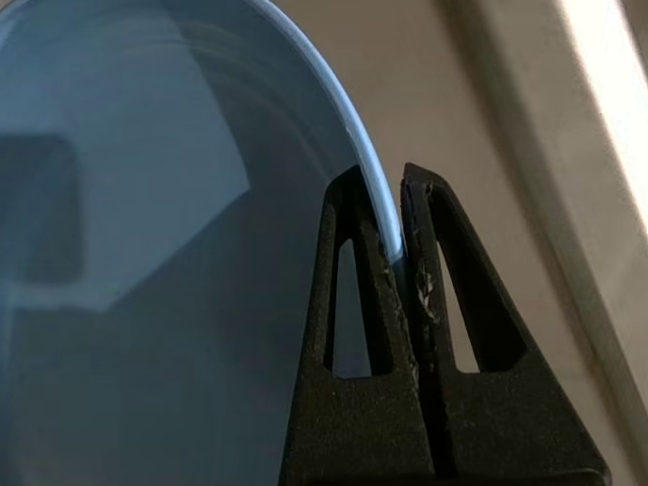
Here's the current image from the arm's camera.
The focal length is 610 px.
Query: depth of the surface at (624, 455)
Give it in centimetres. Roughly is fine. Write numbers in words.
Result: thirty-nine centimetres
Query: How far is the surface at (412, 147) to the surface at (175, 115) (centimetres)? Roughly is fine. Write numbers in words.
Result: twenty-five centimetres
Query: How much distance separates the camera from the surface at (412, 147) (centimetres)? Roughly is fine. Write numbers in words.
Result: thirty-nine centimetres
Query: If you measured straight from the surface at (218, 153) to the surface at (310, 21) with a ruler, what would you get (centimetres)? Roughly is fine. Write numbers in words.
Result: twenty-six centimetres
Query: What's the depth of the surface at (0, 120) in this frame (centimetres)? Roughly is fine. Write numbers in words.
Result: eighteen centimetres
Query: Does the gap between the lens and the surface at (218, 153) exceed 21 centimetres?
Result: no
